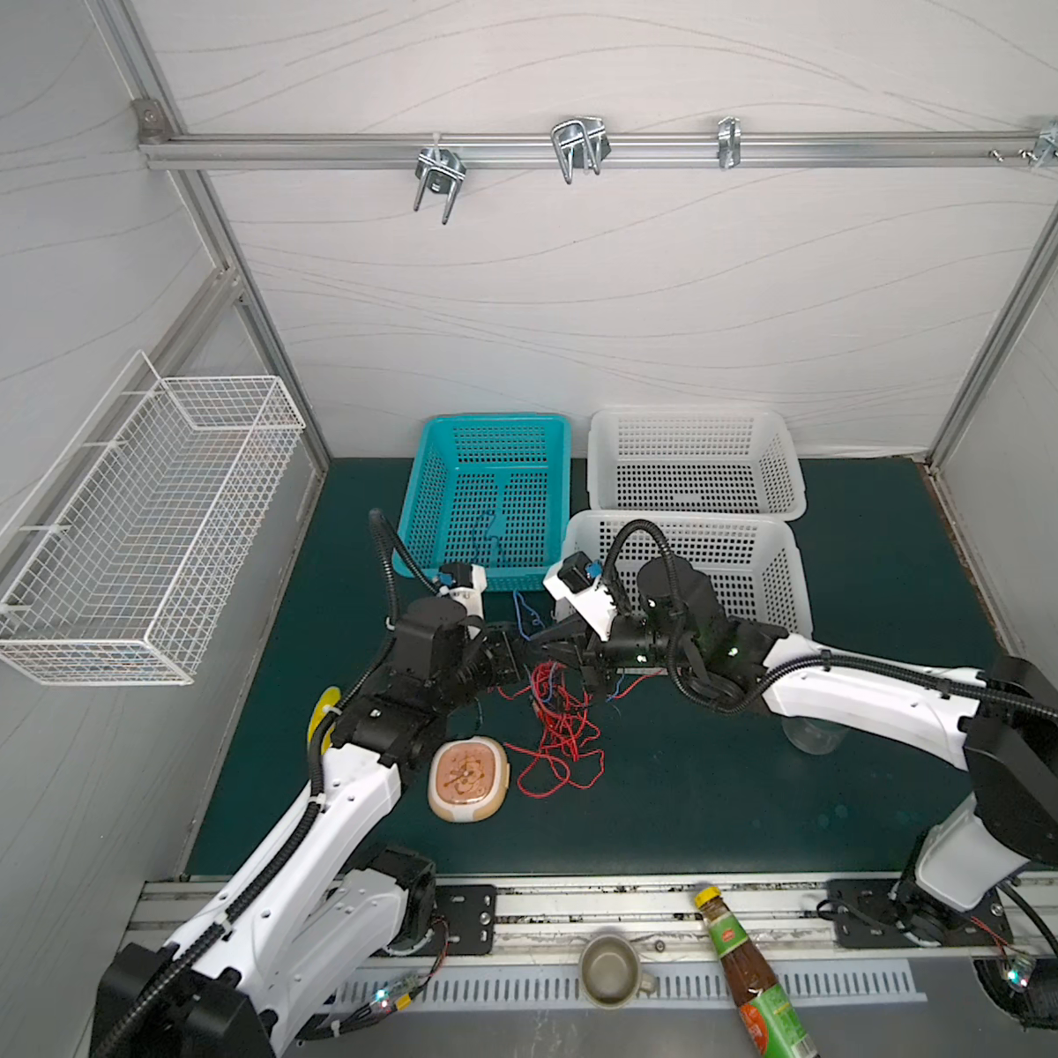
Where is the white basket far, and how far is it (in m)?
(733, 462), 1.233 m
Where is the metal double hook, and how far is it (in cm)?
(582, 138), 77.5 cm
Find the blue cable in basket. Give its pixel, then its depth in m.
(508, 528), 1.134 m
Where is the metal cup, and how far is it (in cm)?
(612, 976), 71.2 cm
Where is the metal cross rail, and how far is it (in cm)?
(155, 151), 78.9 cm
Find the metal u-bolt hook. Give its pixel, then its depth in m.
(441, 168), 0.834 m
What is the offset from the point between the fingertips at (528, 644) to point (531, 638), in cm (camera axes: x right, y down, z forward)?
0.4, -0.8, -1.0
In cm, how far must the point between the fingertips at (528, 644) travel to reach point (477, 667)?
7.1
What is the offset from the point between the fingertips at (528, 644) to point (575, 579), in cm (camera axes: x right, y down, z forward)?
5.8, -8.2, -8.5
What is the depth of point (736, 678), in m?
0.598
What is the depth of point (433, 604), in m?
0.641
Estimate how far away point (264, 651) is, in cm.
97.9
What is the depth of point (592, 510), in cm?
104.1
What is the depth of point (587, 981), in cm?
70.3
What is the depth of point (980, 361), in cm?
109.8
